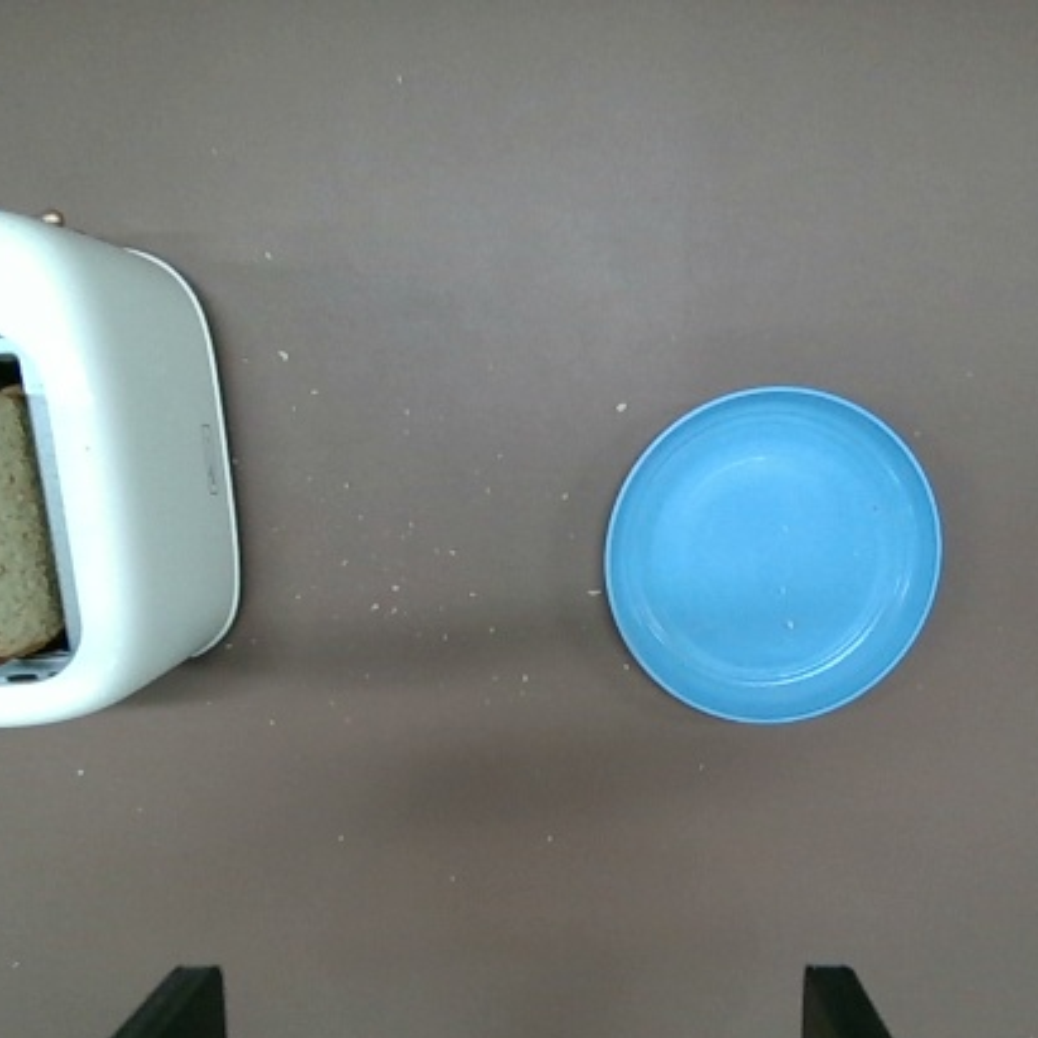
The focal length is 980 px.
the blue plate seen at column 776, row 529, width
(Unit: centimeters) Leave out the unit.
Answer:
19.7
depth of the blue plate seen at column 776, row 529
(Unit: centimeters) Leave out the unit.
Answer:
58.6
